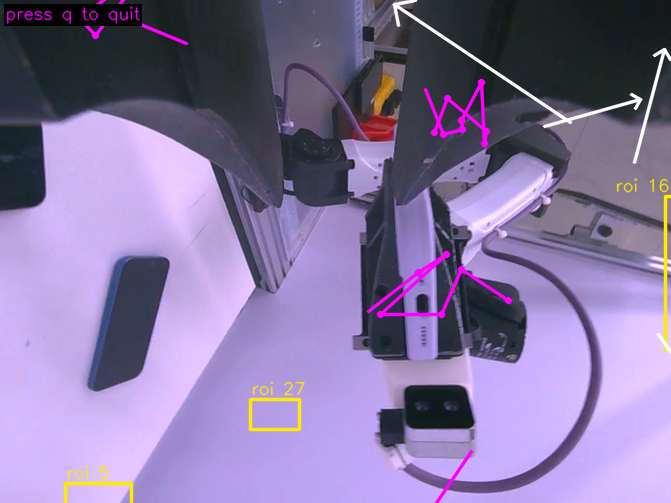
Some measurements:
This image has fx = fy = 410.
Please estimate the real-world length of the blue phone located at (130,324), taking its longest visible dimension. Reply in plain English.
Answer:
It measures roughly 15 cm.
